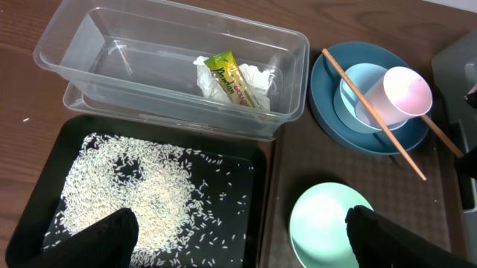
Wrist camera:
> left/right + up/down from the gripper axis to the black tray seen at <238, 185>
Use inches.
In the gripper's frame, pointing the fingers straight at the black tray seen at <238, 185> calls for a shift of 0.1 in left and 5.8 in down.
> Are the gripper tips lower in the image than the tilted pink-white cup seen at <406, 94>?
Yes.
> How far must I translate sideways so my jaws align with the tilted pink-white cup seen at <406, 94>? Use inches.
Seen from the wrist camera, the tilted pink-white cup seen at <406, 94> is offset from the fingertips by 9.7 in right.
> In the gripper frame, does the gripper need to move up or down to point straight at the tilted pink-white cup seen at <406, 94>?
To aim directly at the tilted pink-white cup seen at <406, 94>, the end effector must shift, in its own frame, down.
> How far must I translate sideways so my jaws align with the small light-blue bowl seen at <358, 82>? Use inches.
Seen from the wrist camera, the small light-blue bowl seen at <358, 82> is offset from the fingertips by 7.5 in right.
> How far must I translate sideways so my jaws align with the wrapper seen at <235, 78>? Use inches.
Seen from the wrist camera, the wrapper seen at <235, 78> is offset from the fingertips by 0.3 in left.
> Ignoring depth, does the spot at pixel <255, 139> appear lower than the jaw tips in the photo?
No.
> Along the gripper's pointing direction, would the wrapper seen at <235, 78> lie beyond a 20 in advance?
No.
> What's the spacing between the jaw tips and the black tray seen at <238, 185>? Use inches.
The black tray seen at <238, 185> lies roughly 10.0 in from the fingertips.
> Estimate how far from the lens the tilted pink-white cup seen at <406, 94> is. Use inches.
The depth at the tilted pink-white cup seen at <406, 94> is 13.9 in.
